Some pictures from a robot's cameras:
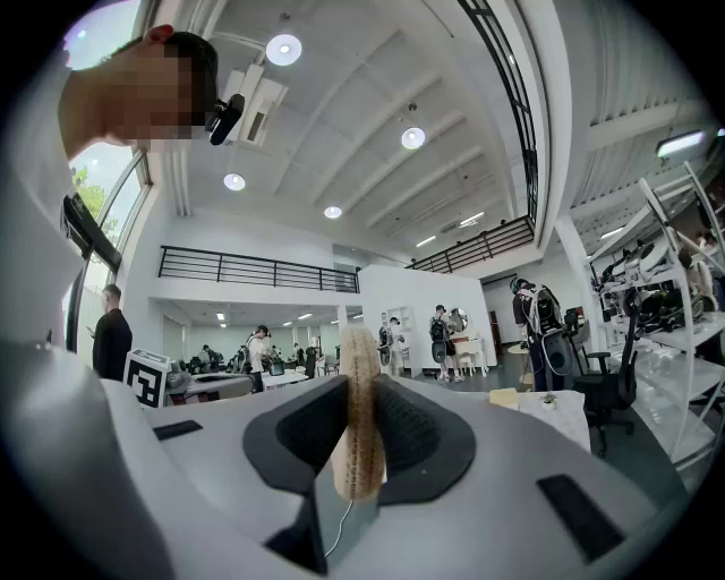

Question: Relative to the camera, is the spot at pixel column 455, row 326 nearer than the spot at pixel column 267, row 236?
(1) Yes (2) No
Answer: (1)

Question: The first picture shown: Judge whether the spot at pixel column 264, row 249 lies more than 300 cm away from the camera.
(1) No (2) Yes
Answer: (2)

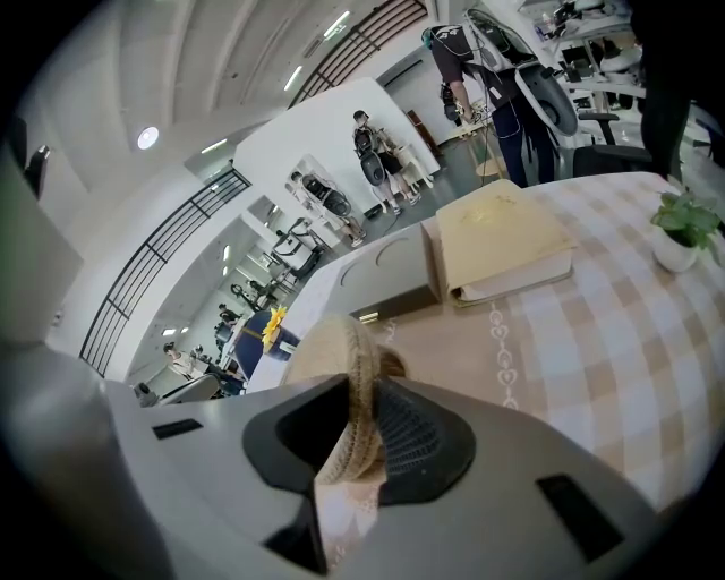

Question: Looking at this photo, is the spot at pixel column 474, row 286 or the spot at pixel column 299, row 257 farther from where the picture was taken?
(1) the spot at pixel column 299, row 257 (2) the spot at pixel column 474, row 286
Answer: (1)

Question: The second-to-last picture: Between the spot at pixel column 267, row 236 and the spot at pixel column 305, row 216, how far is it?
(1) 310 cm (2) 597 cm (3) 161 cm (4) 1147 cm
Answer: (3)

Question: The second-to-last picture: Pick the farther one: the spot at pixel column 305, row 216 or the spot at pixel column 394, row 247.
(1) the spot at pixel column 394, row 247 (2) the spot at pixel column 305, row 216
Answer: (1)

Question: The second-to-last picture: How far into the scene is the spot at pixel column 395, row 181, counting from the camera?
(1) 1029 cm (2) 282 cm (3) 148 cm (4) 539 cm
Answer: (4)

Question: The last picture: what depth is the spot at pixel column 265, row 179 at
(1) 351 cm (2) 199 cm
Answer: (1)

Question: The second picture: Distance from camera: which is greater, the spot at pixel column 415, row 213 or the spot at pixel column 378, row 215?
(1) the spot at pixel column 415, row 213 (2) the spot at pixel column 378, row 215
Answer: (2)

